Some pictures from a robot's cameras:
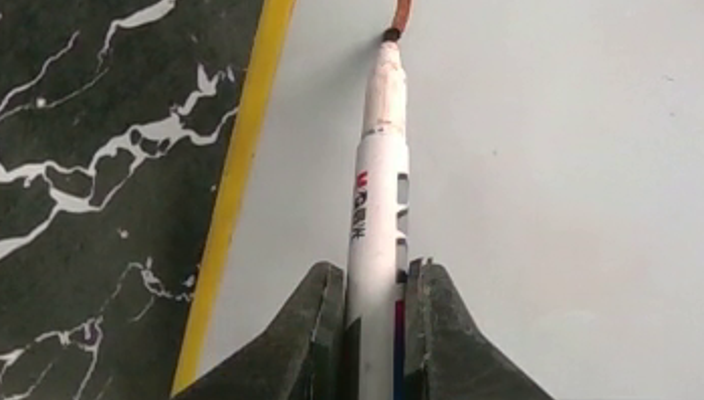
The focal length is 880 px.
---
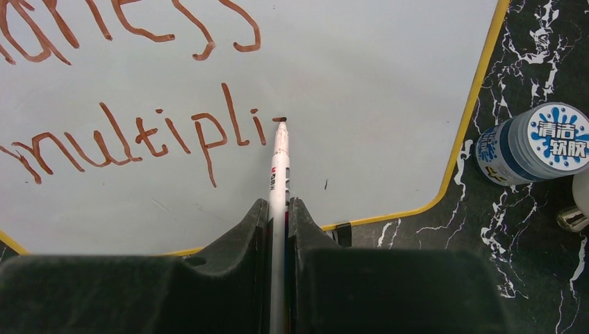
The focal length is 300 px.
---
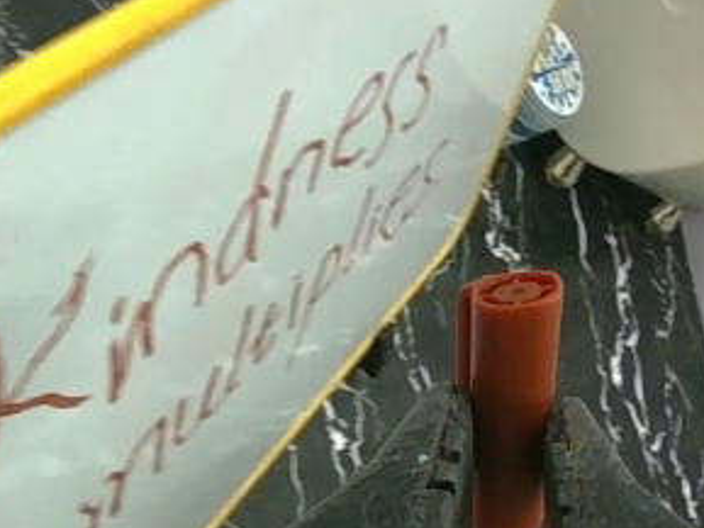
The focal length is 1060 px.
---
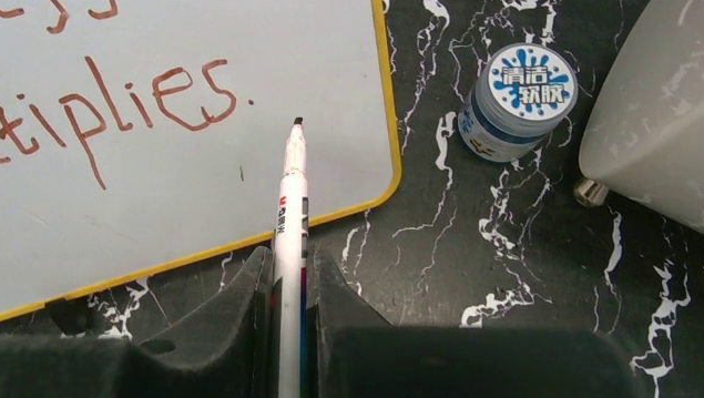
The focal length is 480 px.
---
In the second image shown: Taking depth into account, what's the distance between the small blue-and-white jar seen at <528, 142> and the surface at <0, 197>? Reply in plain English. The Euclidean distance from the small blue-and-white jar seen at <528, 142> to the surface at <0, 197> measures 0.392 meters.
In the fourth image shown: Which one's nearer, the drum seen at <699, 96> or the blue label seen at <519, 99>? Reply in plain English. Weighing the drum seen at <699, 96> against the blue label seen at <519, 99> for camera distance, the nearer is the drum.
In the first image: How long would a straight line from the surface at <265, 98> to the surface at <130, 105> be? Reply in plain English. Measured point to point, the surface at <265, 98> and the surface at <130, 105> are 0.174 meters apart.
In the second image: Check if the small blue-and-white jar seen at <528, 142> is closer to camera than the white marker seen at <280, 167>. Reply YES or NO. NO.
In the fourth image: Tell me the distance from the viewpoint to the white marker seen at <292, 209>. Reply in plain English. The distance between the lens and the white marker seen at <292, 209> is 0.151 meters.
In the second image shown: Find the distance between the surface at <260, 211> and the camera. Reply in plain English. The camera is separated from the surface at <260, 211> by 0.122 meters.
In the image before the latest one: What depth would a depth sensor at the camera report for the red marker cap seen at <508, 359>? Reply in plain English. Looking through the camera, the red marker cap seen at <508, 359> is about 0.130 meters away.
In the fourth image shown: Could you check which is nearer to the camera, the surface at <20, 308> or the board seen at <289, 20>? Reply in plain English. From the camera's viewpoint, the closer of the surface at <20, 308> and the board seen at <289, 20> is the board seen at <289, 20>.
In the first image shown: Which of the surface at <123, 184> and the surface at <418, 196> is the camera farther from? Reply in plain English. As for the surface at <123, 184> and the surface at <418, 196>, the farther away is the surface at <123, 184>.
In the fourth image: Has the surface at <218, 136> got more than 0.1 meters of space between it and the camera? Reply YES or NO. YES.
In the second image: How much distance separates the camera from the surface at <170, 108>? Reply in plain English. In camera coordinates, the surface at <170, 108> has a depth of 0.172 meters.
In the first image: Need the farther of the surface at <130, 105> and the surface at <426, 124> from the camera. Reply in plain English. Of the surface at <130, 105> and the surface at <426, 124>, the one sitting further away is the surface at <130, 105>.
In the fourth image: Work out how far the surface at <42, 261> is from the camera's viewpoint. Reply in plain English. The image puts the surface at <42, 261> at a depth of 0.293 meters.
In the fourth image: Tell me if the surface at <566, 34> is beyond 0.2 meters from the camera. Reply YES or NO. YES.
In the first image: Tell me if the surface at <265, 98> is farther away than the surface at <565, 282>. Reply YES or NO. NO.
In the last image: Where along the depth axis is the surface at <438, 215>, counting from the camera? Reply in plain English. The surface at <438, 215> lies at roughly 0.374 meters from the camera.
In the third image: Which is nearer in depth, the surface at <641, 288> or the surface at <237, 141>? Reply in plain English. In the comparison between the surface at <641, 288> and the surface at <237, 141>, the closer to the camera is the surface at <237, 141>.
